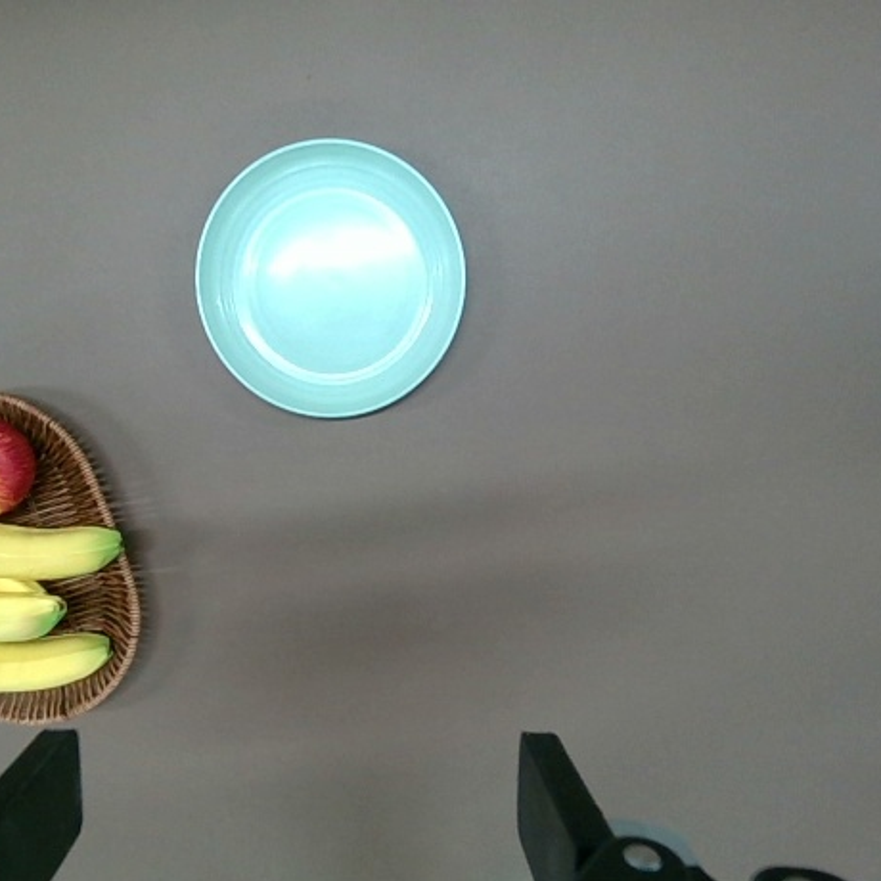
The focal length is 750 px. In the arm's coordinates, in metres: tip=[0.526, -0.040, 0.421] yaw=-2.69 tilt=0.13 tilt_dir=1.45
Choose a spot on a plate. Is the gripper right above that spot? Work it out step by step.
Plate: pixel (332, 263)
Going straight down, the gripper lands at: (374, 440)
Gap right in the picture ≈ -0.030 m
Gap up in the picture ≈ 0.133 m
Picture right, in the arm's axes = (cos(yaw), sin(yaw)) = (cos(-2.69), sin(-2.69)) = (-0.900, -0.436)
Picture up, in the arm's axes = (-sin(yaw), cos(yaw)) = (0.436, -0.900)
Move = gap right * picture right + gap up * picture up = -0.030 * (-0.900, -0.436) + 0.133 * (0.436, -0.900) = (0.085, -0.107) m
New position = tip + move = (0.526, -0.040) + (0.085, -0.107) = (0.611, -0.147) m
Length of the move = sqrt(0.085^2 + (-0.107)^2) = 0.137 m
Lined up (within 0.02 m)? 0.137 >= 0.02, so no
